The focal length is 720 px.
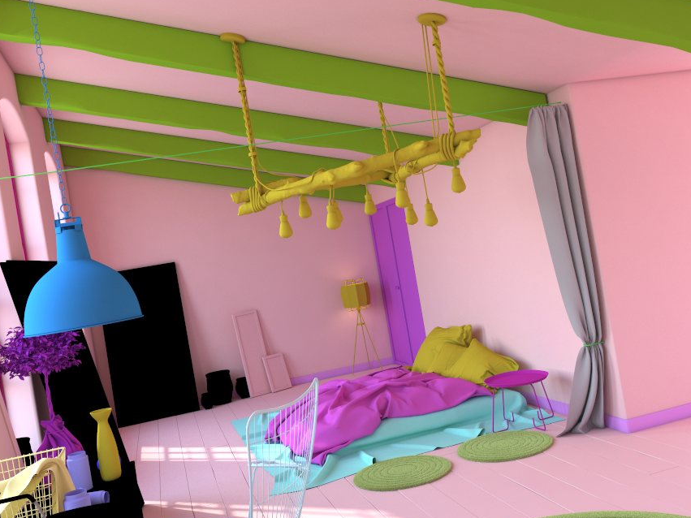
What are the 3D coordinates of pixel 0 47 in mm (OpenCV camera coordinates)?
(-2999, -1839, 6276)

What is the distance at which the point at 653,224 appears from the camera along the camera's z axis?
6073 millimetres

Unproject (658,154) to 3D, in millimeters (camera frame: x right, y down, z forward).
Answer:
(2682, -893, 6121)

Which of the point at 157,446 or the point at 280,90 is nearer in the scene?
the point at 280,90

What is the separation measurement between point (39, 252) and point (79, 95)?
5.36 feet

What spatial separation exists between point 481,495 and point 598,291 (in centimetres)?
203

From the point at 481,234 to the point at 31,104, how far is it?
4828mm

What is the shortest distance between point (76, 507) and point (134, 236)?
26.5ft

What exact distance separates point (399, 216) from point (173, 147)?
3323mm

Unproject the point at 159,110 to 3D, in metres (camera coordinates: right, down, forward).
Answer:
(-1.90, -1.52, 7.35)

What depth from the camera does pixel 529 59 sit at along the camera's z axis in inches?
216

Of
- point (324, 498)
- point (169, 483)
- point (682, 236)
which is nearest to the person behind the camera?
point (324, 498)

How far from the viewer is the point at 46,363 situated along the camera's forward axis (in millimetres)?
3910

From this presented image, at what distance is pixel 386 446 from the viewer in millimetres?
6771

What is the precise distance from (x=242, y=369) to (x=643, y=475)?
7.18 m

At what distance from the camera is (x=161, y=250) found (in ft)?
35.7

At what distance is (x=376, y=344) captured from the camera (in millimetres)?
11680

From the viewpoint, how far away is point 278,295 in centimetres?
1130

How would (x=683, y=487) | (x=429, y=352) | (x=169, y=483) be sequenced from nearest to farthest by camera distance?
(x=683, y=487) → (x=169, y=483) → (x=429, y=352)

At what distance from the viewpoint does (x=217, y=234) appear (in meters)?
11.1

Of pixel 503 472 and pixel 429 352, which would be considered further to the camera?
pixel 429 352

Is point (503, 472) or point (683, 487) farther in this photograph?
point (503, 472)

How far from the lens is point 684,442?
17.9ft
